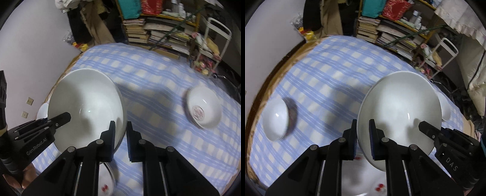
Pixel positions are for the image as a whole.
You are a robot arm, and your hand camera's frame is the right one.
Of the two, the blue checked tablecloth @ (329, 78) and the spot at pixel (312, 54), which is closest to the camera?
the blue checked tablecloth @ (329, 78)
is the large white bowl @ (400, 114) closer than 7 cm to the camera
nope
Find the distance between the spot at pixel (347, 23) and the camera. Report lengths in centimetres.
about 71.7 cm
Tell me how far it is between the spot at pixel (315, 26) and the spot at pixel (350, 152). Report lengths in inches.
about 38.9 in
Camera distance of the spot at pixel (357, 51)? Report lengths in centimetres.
about 31.0 cm
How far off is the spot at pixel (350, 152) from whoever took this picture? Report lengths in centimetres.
about 6.6 cm
